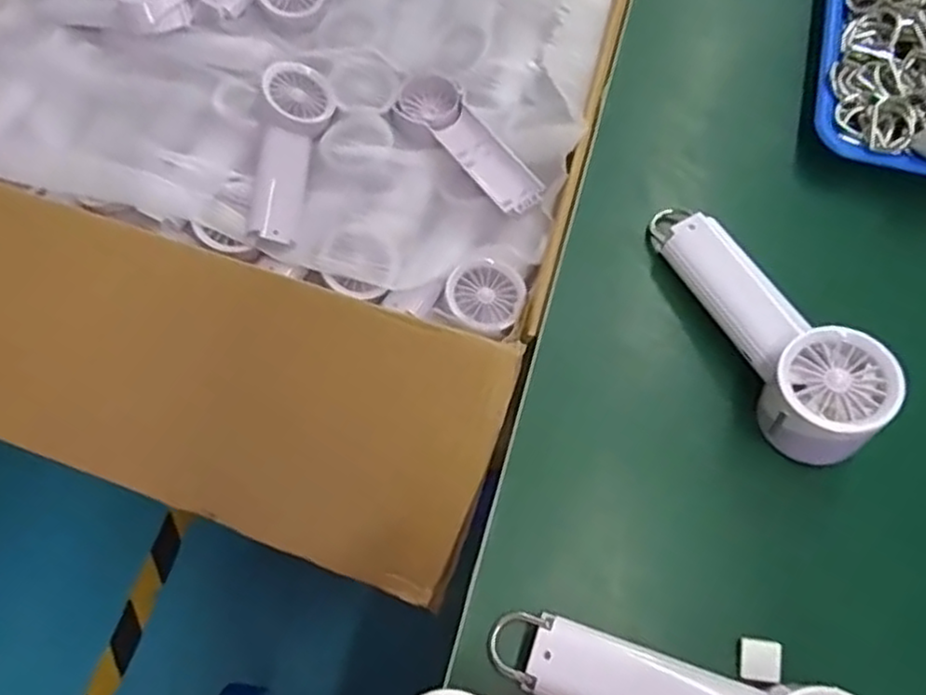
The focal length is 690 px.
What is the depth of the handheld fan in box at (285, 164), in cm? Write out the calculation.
Edges: (301, 63), (281, 245)
True span ≈ 15.2 cm
Span in pixels = √((301 − 281)² + (245 − 63)²) = 183 px
Distance from the camera = focal length × true span / span in pixels = 690 × 15.2 / 183 = 57.3 cm
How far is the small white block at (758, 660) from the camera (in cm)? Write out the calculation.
Edges: (760, 638), (760, 683)
True span ≈ 2.4 cm
Span in pixels = 683 − 638 = 45 px
Distance from the camera = focal length × true span / span in pixels = 690 × 2.4 / 45 = 36.8 cm
